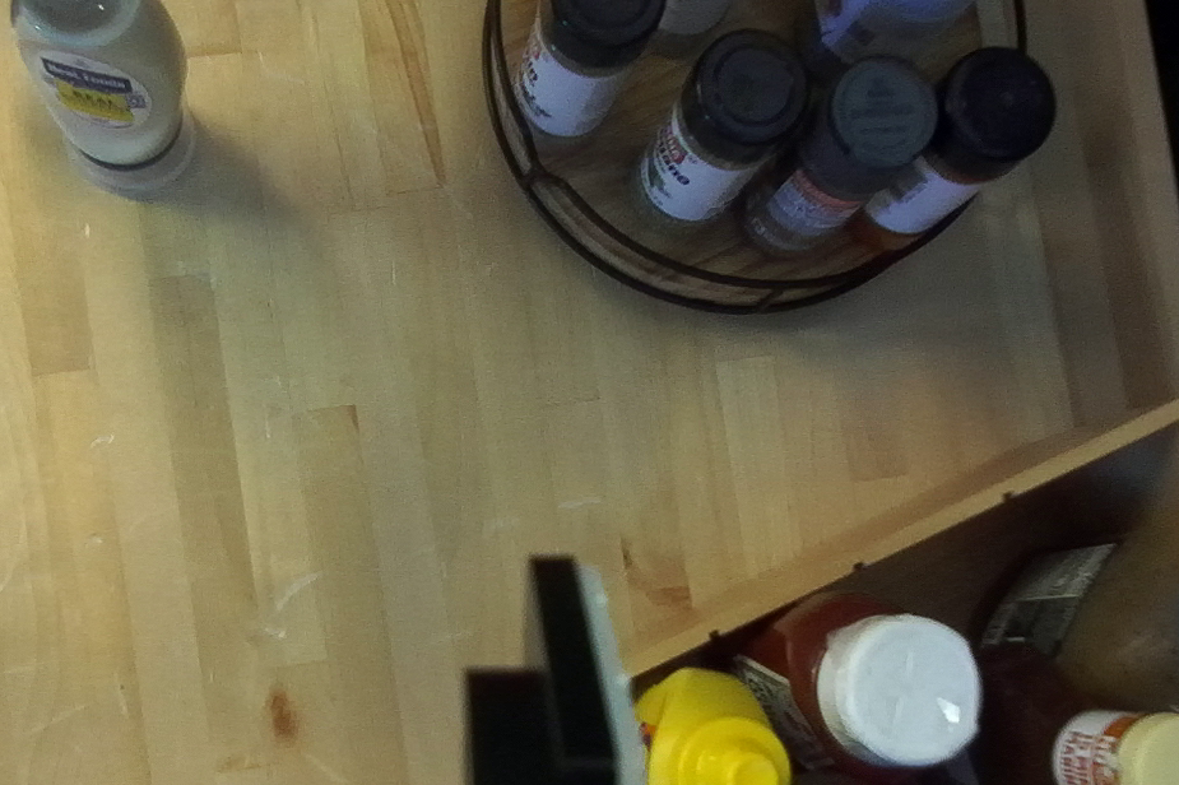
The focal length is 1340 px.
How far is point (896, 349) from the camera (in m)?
0.630
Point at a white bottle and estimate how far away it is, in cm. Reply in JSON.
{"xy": [94, 28], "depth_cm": 47.1}
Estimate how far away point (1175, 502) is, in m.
0.525
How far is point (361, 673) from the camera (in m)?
0.599
